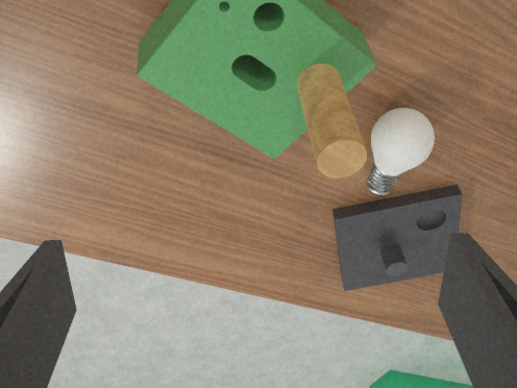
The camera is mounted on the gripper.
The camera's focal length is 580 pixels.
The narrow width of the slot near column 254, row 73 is 1.4 centimeters.
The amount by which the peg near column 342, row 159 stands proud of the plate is 5.8 centimeters.
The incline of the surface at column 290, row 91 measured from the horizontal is 0 degrees.
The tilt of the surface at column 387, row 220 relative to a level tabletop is 0 degrees.
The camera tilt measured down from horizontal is 45 degrees.
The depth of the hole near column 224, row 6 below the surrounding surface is 0.4 centimeters.
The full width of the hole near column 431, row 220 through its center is 2.1 centimeters.
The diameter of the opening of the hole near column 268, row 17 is 1.4 centimeters.
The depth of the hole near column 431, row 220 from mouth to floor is 0.4 centimeters.
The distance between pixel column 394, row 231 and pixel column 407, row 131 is 10.7 centimeters.
